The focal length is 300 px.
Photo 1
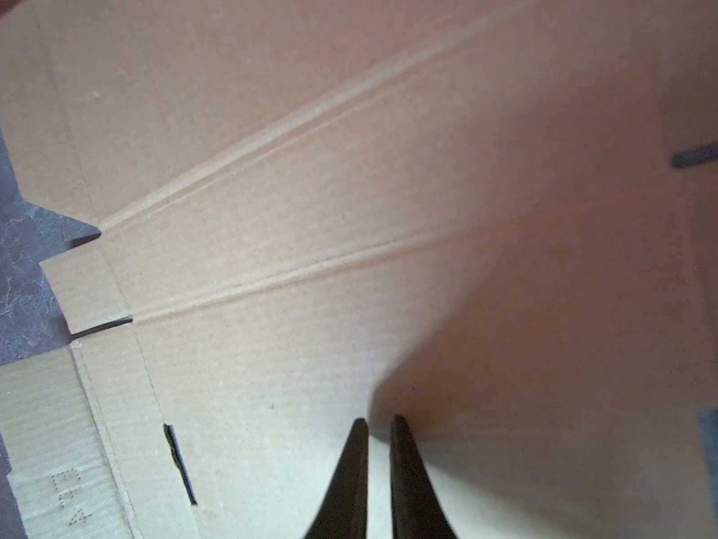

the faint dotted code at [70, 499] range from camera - 7 in
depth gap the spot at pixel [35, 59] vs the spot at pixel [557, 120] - 3 in
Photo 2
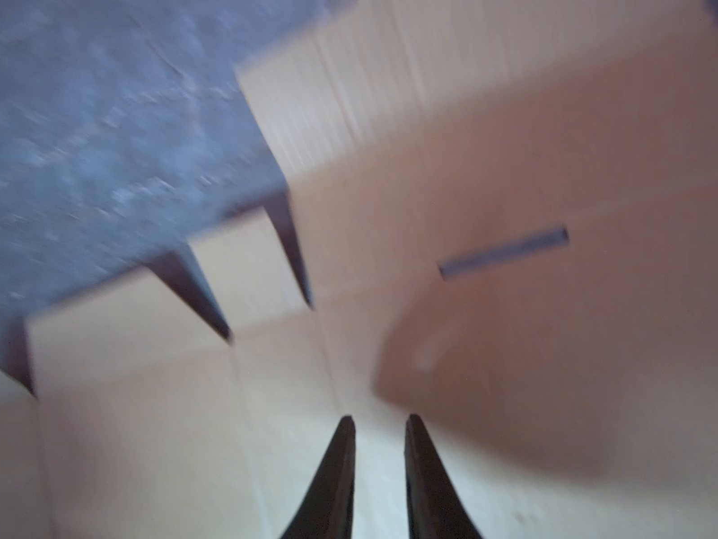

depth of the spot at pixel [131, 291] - 6 in
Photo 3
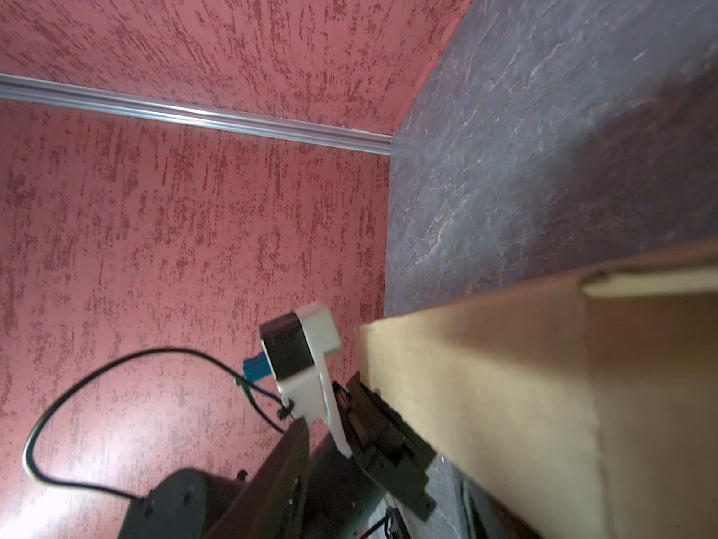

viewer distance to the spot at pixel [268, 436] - 29 in
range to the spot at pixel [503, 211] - 12 in
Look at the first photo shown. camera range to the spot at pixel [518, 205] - 3 in
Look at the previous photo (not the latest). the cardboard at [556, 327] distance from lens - 4 in
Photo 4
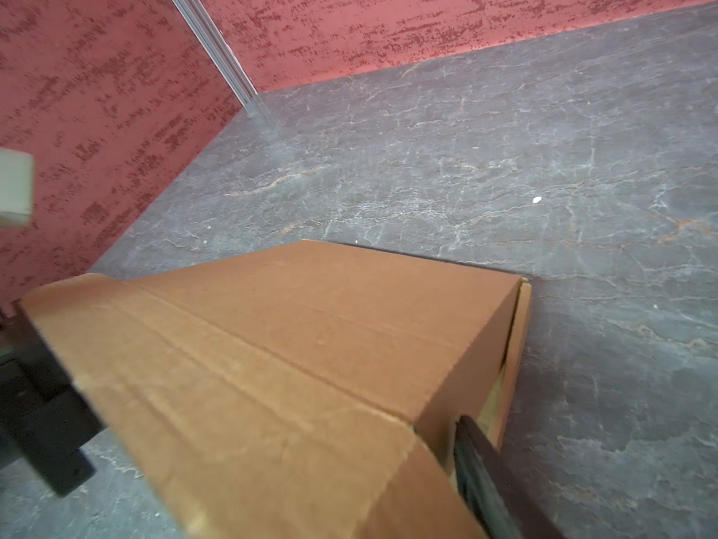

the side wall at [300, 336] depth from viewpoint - 5 in
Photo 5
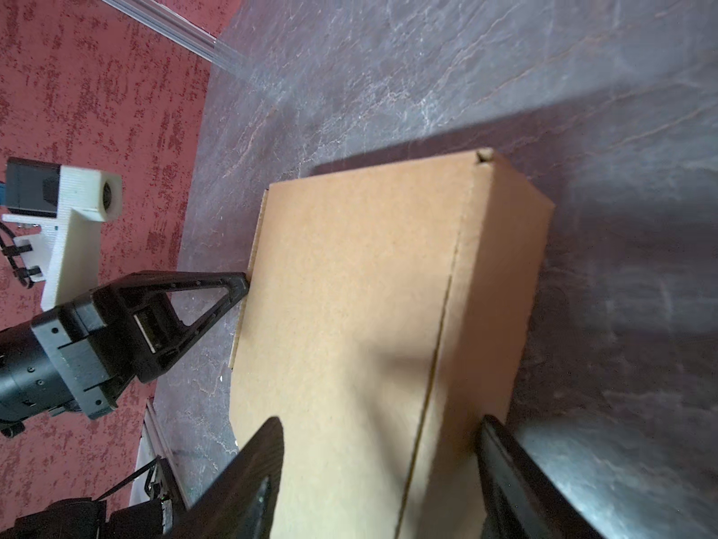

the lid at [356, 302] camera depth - 5 in
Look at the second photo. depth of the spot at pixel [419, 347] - 4 in
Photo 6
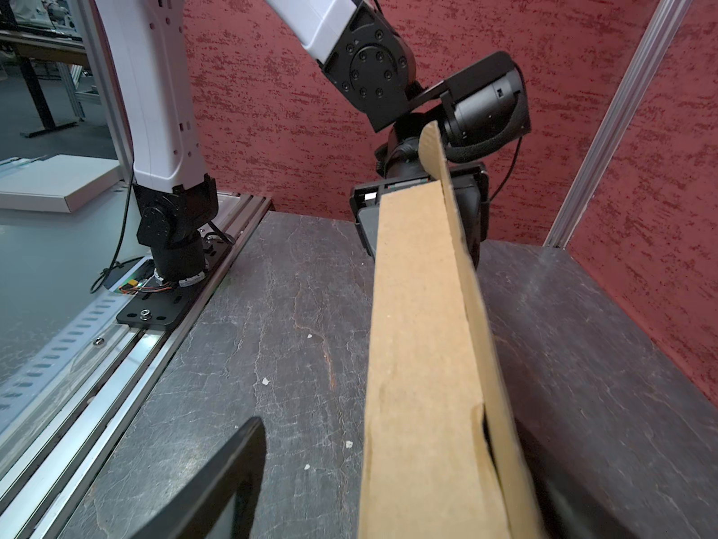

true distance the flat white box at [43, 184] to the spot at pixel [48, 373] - 17 in
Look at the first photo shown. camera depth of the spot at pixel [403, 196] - 3 in
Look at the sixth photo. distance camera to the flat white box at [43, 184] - 23 in
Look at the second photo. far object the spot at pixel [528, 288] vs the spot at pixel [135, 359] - The spot at pixel [135, 359]
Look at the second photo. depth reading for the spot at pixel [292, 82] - 5 in
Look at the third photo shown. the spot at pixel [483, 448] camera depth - 3 in
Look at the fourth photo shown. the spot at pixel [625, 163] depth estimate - 9 in
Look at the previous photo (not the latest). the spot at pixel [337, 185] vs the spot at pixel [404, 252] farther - The spot at pixel [337, 185]
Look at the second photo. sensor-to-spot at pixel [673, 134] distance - 3 in
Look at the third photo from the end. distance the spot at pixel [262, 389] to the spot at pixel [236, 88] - 33 in
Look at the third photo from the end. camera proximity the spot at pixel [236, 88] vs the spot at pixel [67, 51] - The spot at pixel [67, 51]
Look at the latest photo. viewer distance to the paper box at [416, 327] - 4 in
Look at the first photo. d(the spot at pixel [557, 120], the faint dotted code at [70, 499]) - 10 in
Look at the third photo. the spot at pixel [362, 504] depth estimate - 8 in
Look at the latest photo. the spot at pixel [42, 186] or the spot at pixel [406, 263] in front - The spot at pixel [406, 263]
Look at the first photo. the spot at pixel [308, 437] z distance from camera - 4 in
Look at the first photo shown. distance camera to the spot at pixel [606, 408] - 3 in
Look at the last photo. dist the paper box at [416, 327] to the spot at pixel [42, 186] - 31 in
